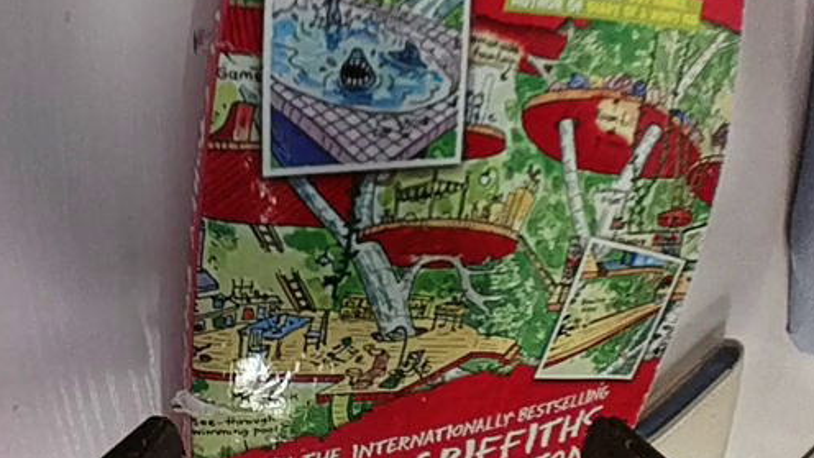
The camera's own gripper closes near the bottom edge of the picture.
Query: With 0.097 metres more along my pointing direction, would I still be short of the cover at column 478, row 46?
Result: no
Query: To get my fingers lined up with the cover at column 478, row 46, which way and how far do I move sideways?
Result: right by 0.016 metres
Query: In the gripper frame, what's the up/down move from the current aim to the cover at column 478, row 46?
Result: up by 0.063 metres
